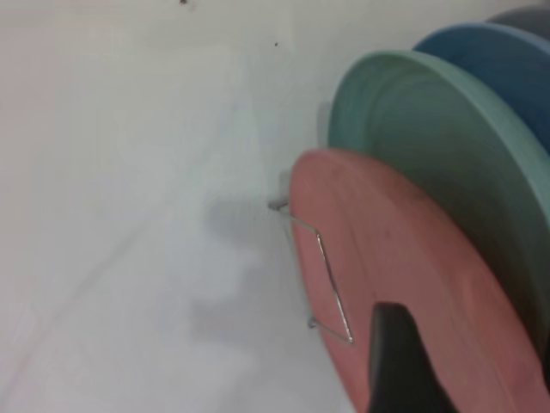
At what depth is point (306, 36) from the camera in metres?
0.374

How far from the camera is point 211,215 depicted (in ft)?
1.192

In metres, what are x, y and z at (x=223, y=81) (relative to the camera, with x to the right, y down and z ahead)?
(-0.032, -0.090, 0.365)

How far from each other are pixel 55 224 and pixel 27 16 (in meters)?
0.137

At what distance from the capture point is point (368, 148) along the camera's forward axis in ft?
1.004

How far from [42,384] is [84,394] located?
1.09 inches

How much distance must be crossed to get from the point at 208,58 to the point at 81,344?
0.692ft

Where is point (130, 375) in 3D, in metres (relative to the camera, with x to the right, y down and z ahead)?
(-0.094, 0.111, 0.354)

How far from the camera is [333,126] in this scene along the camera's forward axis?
1.069 ft

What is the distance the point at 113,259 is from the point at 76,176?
6.0cm

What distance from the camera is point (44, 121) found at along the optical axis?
1.135ft

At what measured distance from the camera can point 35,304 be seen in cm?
34.5

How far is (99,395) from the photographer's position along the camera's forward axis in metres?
0.351

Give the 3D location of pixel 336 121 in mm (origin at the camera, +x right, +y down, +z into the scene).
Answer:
(40, -55, 321)

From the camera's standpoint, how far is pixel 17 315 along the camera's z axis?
0.343 metres

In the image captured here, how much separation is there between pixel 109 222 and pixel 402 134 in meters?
0.200

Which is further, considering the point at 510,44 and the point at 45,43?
the point at 45,43

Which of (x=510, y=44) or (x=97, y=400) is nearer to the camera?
(x=510, y=44)

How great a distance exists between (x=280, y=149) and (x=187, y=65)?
3.37 inches

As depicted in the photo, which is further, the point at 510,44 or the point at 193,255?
the point at 193,255

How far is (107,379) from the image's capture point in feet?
1.154
